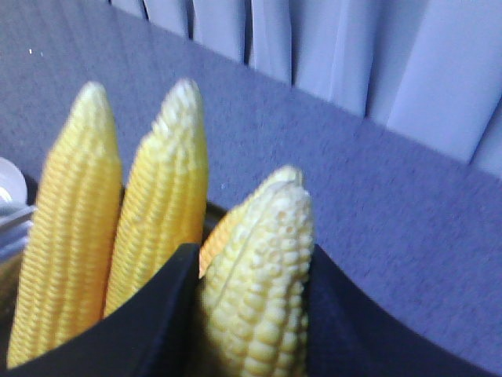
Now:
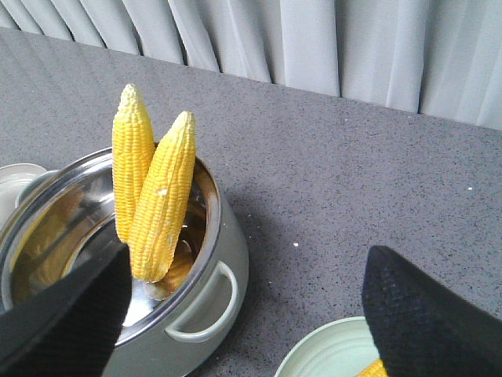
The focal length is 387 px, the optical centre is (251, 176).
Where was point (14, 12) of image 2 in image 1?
out of view
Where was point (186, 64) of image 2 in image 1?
[246, 63]
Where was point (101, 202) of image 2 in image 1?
hidden
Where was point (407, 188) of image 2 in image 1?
out of view
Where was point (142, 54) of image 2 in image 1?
[191, 37]
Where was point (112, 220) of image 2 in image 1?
hidden
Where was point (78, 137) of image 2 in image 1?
hidden
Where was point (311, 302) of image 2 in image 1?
out of view
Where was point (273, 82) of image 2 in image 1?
[368, 117]
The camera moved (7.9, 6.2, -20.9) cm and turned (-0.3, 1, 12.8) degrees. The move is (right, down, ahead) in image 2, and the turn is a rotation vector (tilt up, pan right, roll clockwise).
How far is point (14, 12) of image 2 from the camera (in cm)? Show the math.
Same point in image 1: out of view, so can't triangulate
Estimated depth ≈ 103.6 cm
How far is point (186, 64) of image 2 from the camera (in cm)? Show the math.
Same point in image 1: (246, 63)
Lens distortion: small
With the camera's turn undone = (246, 63) rotated by (0.3, -1, -12.8) degrees = (214, 65)
Parallax in x = 214 − 186 = 28 px
Pixels from centre = 214 − 251 = -37 px
Depth = (focal length × move right − pixels from centre × move ahead) ÷ parallax = (387 × 7.9 − (-37) × (-20.9)) ÷ 28 = (3057.3 − 773.3) ÷ 28 = 2284 ÷ 28 = 81.6 cm
